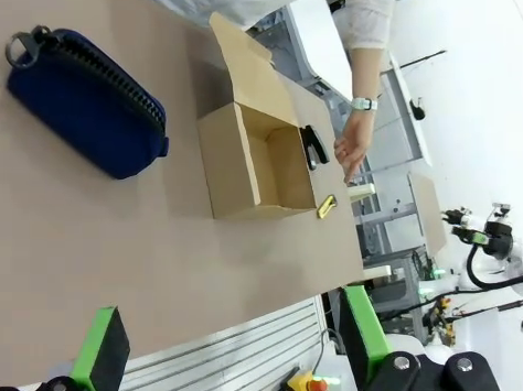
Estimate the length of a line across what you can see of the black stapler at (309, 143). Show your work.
Real size ≈ 11.5 cm
Endpoints: (302, 127), (319, 164)
Size in pixels = sqrt((319 - 302)^2 + (164 - 127)^2) = 41 px
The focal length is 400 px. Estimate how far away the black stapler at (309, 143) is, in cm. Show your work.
Distance from the camera = focal length * real size / size in pixels = 400 * 11.5 / 41 = 112.2 cm
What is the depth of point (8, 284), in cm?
36.6
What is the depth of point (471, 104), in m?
3.573
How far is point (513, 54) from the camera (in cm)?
326.0
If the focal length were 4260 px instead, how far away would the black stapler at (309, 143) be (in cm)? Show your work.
Distance from the camera = focal length * real size / size in pixels = 4260 * 11.5 / 41 = 1194.9 cm
